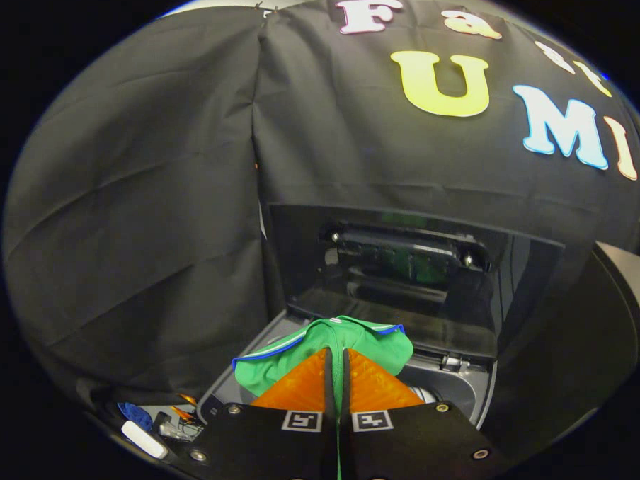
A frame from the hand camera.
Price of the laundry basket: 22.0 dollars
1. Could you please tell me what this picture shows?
A gripper with orange fingers is at a green piece of fabric in the opening of a grey machine with a raised dark lid, in front of black cloth.
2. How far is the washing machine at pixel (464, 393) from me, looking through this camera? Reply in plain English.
Maybe 20.1cm.
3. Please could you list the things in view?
Gripper, green fabric, grey machine, dark lid, black cloth, colourful letters
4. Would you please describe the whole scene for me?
A wide-angle view shows a two-fingered gripper with orange pads reaching towards green fabric with blue and white edging, at the opening of a grey appliance. The appliance's dark, shiny lid stands open behind it. Black cloth hangs in the background with colourful letters on it, and a few small items lie at the lower left.
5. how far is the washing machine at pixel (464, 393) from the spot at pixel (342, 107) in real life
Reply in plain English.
About 85.1cm, straight-line.
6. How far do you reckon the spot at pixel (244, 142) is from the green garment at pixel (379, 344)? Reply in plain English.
The distance is about 73.6cm.
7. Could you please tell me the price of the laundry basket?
The laundry basket costs 22.0 dollars.
